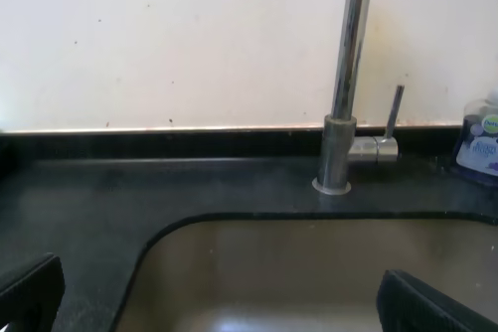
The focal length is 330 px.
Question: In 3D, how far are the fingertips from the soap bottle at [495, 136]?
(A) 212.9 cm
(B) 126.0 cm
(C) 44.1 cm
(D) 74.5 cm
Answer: (C)

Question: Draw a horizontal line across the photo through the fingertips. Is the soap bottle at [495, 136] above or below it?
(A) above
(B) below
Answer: (A)

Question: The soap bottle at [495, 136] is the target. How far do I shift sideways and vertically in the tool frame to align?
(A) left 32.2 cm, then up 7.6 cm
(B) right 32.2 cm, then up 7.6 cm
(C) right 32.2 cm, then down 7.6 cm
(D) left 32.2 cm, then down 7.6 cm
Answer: (C)

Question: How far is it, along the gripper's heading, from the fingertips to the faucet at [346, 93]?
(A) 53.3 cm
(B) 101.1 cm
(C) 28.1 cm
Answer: (C)

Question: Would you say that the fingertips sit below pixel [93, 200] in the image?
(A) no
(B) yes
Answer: (B)

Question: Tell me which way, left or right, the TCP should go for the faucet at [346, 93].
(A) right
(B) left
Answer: (A)

